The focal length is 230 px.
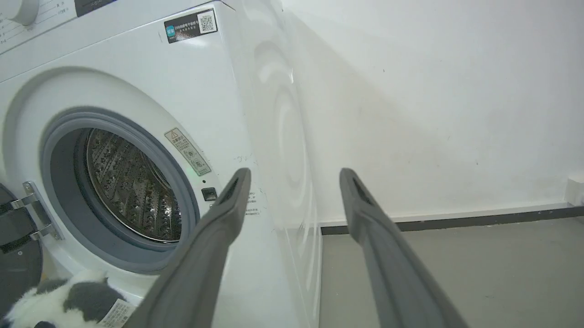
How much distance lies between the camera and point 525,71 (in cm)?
63.3

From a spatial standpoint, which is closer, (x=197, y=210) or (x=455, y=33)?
(x=197, y=210)

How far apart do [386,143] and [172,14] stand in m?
0.708

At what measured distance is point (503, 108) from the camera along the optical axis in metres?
0.678

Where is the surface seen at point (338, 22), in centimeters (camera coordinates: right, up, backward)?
(14.9, 42.8, -67.8)

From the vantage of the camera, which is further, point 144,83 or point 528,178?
point 528,178

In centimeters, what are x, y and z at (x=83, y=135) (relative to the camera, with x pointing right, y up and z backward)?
(-42.1, 5.4, -44.5)

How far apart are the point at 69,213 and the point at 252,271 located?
0.416 m

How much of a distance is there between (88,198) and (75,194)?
3.3 centimetres

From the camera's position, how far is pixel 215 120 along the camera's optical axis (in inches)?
11.47

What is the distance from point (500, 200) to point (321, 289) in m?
0.705

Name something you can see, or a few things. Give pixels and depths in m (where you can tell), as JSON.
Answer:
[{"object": "plush toy", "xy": [68, 303]}, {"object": "washing machine", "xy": [182, 91], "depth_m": 0.287}]

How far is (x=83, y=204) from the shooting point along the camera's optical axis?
0.491 metres

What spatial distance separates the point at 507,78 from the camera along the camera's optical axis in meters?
0.649

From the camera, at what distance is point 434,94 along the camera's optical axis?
700 mm

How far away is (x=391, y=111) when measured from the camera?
0.737m

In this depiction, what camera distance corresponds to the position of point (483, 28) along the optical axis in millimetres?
618

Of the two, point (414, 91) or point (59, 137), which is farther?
point (414, 91)
